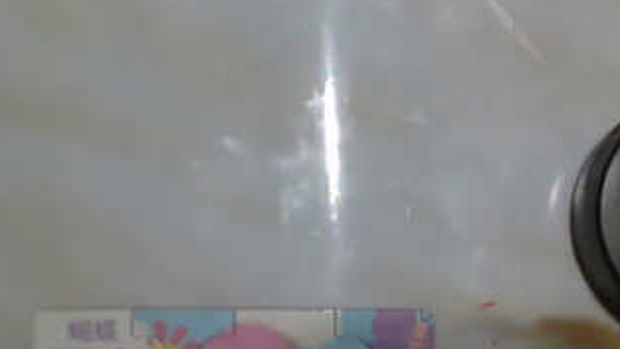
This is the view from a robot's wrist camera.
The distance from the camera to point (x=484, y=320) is 27.1 cm.
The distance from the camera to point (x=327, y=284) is 27.3 cm.
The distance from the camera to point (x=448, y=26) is 28.0 cm.
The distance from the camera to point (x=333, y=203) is 27.5 cm.
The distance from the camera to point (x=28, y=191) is 27.8 cm.
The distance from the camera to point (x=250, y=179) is 27.7 cm.
